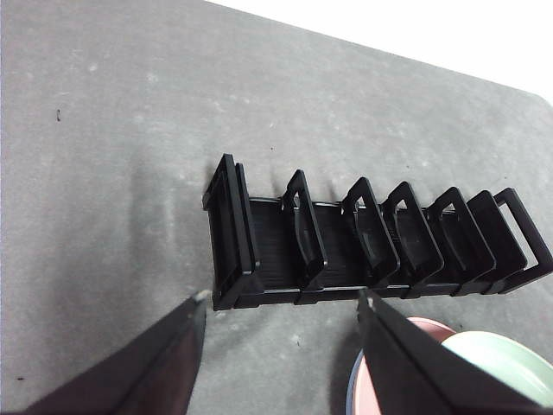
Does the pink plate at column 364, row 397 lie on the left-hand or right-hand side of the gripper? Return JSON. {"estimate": "right"}
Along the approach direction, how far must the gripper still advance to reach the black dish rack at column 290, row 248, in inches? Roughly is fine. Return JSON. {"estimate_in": 11}
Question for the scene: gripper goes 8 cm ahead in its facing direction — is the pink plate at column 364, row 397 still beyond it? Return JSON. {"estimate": true}
